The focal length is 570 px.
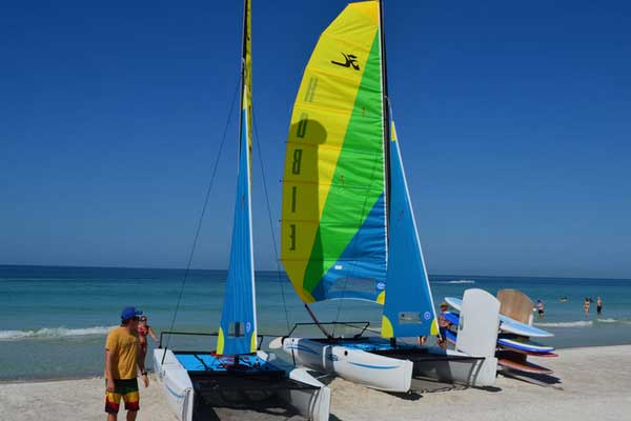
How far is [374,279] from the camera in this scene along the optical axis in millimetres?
10031

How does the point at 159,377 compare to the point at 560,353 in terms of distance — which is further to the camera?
the point at 560,353

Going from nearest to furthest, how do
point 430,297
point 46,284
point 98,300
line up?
point 430,297 → point 98,300 → point 46,284

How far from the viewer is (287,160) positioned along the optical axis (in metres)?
10.0

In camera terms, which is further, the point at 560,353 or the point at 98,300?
the point at 98,300

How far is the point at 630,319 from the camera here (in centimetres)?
2794

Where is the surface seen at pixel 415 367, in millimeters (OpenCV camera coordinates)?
(1610, 2520, 9117)

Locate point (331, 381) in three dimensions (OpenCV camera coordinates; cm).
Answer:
(25, 263, 875)

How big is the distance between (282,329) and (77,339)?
6475 mm

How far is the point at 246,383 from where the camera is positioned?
20.7 feet

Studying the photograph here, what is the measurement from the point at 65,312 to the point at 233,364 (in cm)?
2113

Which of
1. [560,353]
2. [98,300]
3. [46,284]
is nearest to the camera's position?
[560,353]

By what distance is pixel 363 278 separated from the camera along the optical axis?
10.1 m

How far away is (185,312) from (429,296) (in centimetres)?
2053

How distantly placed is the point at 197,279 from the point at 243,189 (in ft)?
227

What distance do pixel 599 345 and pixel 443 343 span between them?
302 inches

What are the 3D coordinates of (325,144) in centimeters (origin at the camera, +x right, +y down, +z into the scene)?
(18, -117, 1009)

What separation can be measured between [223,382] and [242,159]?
2.49m

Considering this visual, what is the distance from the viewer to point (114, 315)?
24.8 metres

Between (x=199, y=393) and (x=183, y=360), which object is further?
(x=183, y=360)

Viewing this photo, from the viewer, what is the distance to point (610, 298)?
181 feet

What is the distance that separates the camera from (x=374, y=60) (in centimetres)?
1014

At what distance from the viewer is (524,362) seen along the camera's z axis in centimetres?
991
